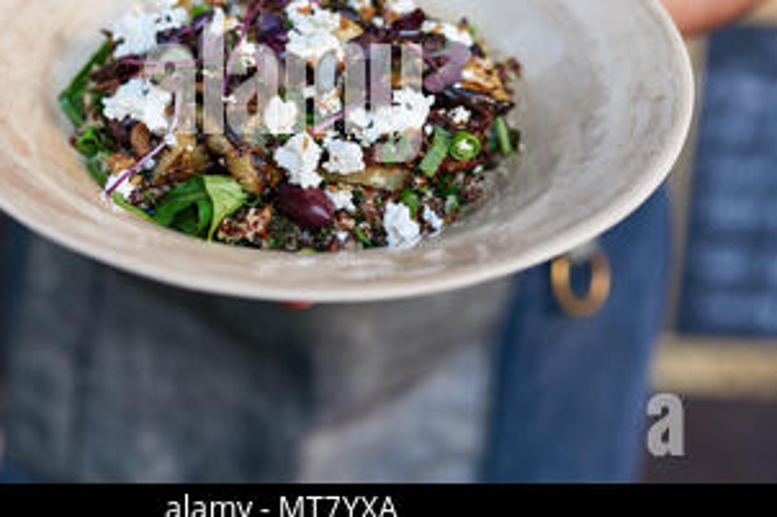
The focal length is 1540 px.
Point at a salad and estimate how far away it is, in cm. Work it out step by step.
Location: (292, 111)
Endpoints: (60, 101), (508, 117)
Size in pixels = sqrt((508 - 60)^2 + (117 - 101)^2) = 448 px
Real size ≈ 16.9 cm
Distance = focal length * real size / size in pixels = 1540 * 16.9 / 448 = 58.1 cm
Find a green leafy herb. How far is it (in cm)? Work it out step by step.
Location: (201, 204)
Endpoints: (155, 219), (243, 191)
Size in pixels = sqrt((243 - 155)^2 + (219 - 191)^2) = 92 px
Real size ≈ 3.4 cm
Distance = focal length * real size / size in pixels = 1540 * 3.4 / 92 = 56.9 cm
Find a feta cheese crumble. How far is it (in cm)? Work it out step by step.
Location: (392, 117)
Endpoints: (353, 129), (433, 99)
Size in pixels = sqrt((433 - 353)^2 + (129 - 99)^2) = 85 px
Real size ≈ 3.2 cm
Distance = focal length * real size / size in pixels = 1540 * 3.2 / 85 = 58.0 cm
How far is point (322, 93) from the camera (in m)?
0.58
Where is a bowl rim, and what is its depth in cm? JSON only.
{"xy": [374, 284], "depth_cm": 49.0}
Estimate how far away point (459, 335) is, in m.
0.79
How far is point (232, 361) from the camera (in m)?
0.78
